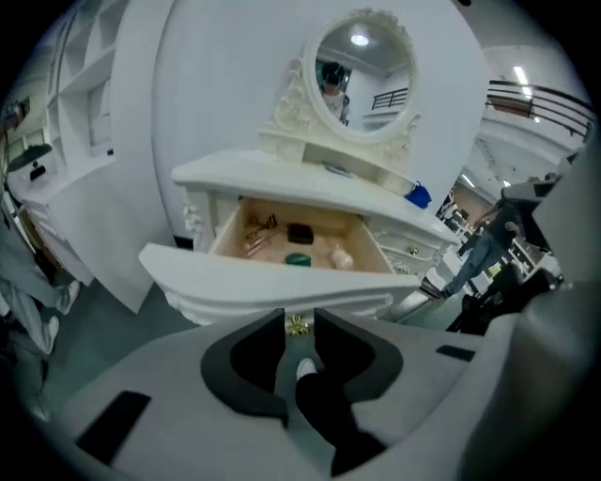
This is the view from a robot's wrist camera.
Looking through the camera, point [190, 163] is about 274 millimeters away.
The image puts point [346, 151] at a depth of 475 millimeters.
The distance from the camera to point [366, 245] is 318 millimeters.
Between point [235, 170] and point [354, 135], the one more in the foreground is point [235, 170].
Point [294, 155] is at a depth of 478 millimeters.
